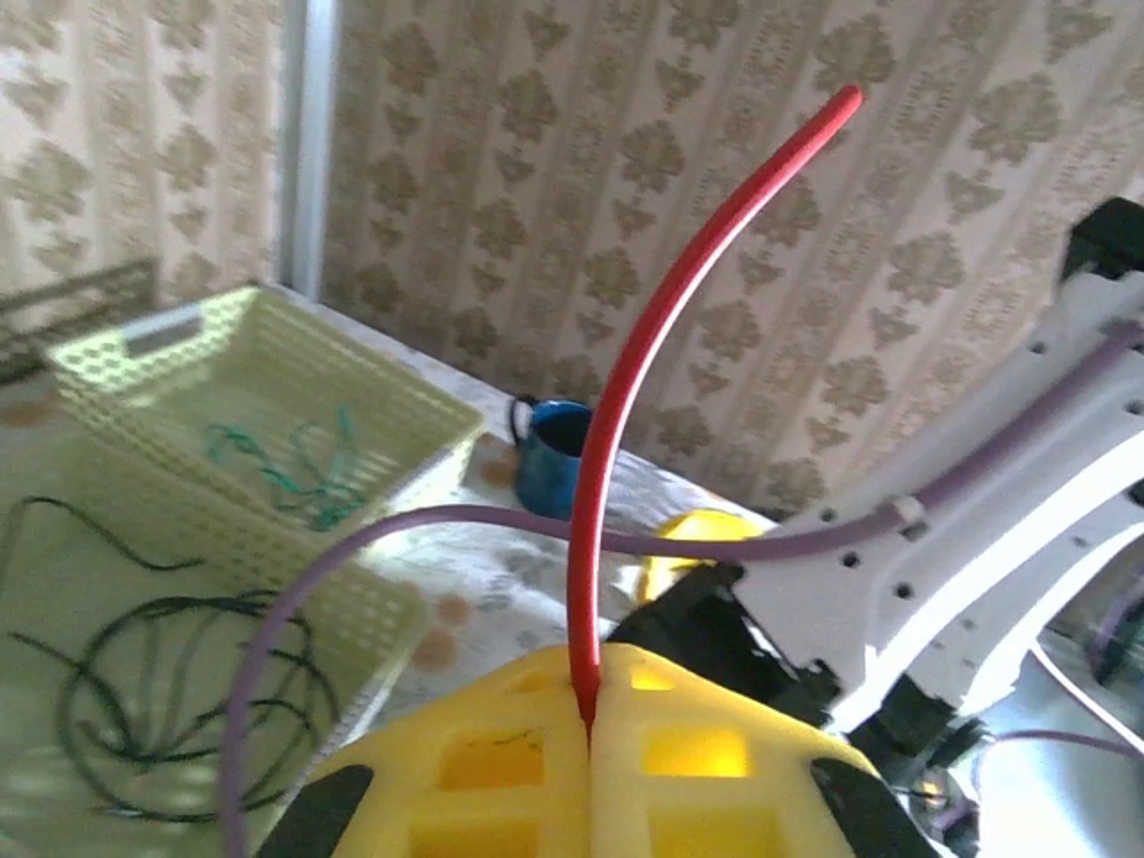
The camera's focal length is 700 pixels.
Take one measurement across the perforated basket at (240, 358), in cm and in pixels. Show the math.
Actual size: about 30.7 cm
Edge pixels: (113, 330), (448, 490)
Size in the image = sqrt((448 - 113)^2 + (490 - 330)^2) = 371 px
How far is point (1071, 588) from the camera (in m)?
0.348
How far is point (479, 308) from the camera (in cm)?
84.0
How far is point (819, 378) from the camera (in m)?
0.724
